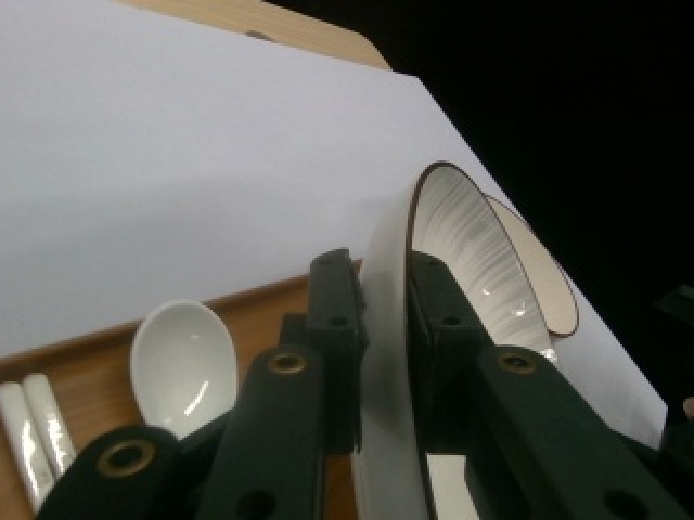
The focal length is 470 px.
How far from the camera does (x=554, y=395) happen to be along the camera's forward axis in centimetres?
6.3

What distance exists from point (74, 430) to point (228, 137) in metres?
0.201

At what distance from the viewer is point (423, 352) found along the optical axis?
3.07 inches

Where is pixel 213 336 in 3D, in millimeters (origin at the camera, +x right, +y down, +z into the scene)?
(-55, 32, 192)

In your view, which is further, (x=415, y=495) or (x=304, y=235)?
(x=304, y=235)

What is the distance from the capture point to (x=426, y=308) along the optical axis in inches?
3.21

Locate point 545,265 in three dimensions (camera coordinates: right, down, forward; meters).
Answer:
(0.151, 0.004, 0.363)

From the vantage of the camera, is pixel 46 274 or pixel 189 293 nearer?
pixel 46 274

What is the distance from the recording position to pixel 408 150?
479mm

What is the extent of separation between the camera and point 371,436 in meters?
0.084

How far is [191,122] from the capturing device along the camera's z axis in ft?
0.939

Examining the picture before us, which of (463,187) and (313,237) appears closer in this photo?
(463,187)

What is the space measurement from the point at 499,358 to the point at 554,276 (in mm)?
315

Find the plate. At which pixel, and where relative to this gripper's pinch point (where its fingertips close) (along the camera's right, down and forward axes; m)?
(460,245), offset (0.042, -0.013, 0.086)

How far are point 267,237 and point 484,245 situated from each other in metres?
0.128

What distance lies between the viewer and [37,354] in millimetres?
151

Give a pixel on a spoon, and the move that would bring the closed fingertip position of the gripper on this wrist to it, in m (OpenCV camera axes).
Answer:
[183,362], offset (-0.069, 0.032, 0.066)

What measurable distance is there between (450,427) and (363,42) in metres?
0.653

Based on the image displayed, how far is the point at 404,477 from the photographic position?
0.251 ft
